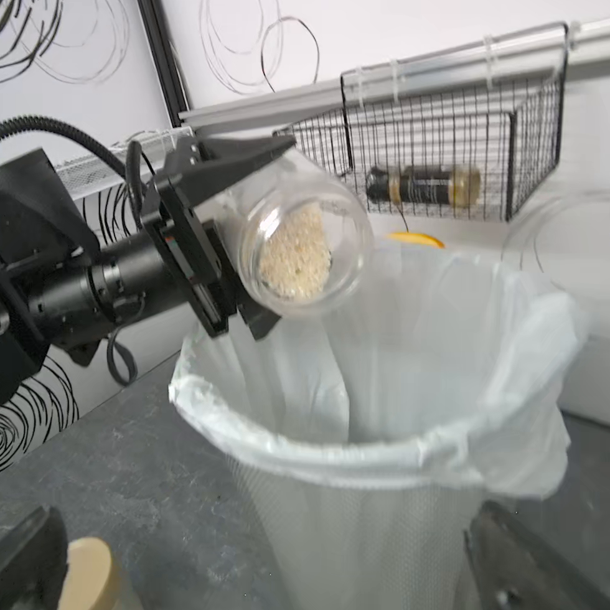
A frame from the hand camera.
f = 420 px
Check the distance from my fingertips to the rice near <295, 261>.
That's about 16.7 cm.
